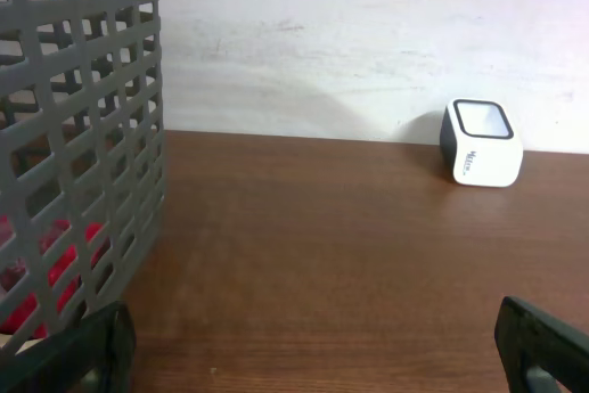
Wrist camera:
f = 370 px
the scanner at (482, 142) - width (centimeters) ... 11.1
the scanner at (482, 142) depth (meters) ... 0.488
